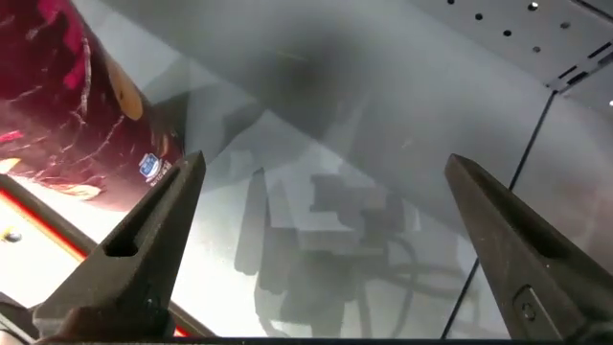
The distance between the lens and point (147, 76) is 9 inches.
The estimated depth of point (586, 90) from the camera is 9 inches.
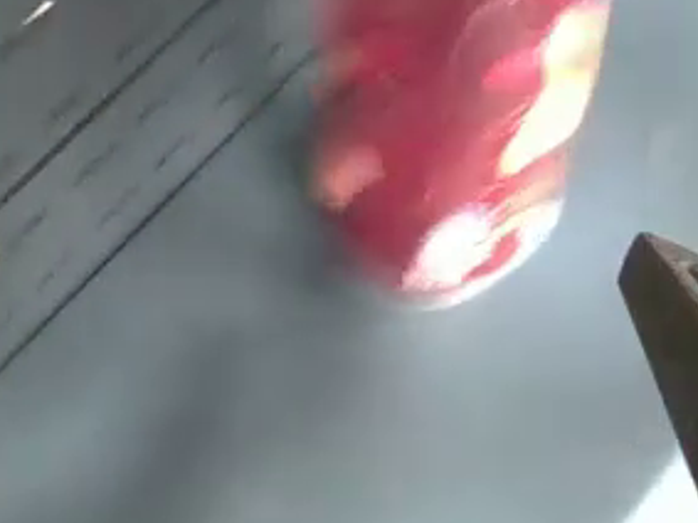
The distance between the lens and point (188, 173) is 10 inches.
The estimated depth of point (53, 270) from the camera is 9 inches.
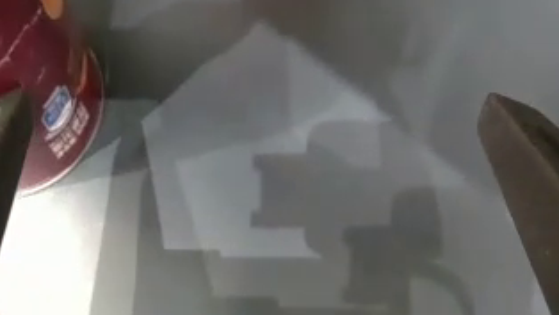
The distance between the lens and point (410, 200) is 8 inches.
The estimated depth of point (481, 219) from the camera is 8 inches.
